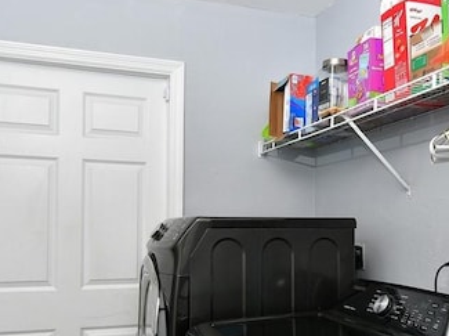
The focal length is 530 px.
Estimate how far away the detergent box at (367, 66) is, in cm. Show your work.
Edge pixels: (364, 32), (366, 101)
Physical size ≈ 22.7 cm
Size in the image = √((366 - 364)² + (101 - 32)²) = 69 px
Distance = focal length · physical size / size in the image = 530 · 22.7 / 69 = 174.4 cm
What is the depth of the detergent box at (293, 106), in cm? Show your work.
Edge pixels: (292, 72), (279, 139)
Physical size ≈ 29.0 cm
Size in the image = √((292 - 279)² + (139 - 72)²) = 68 px
Distance = focal length · physical size / size in the image = 530 · 29.0 / 68 = 226.0 cm
